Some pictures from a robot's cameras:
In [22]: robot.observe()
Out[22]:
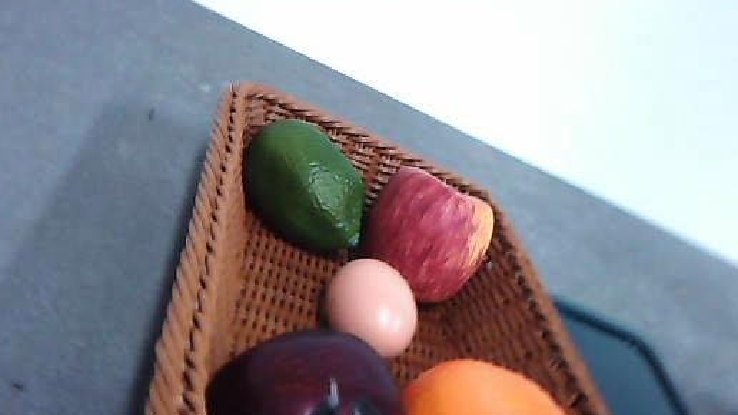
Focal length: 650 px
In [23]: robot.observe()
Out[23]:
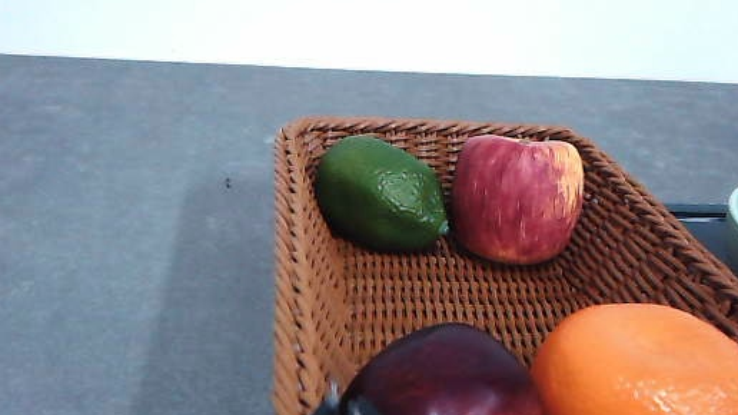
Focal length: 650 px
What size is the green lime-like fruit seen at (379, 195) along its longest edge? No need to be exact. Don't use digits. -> eight centimetres
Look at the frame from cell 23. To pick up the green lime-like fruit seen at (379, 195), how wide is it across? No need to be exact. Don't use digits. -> six centimetres
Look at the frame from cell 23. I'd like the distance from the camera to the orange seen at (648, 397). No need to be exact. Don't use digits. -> twenty-one centimetres
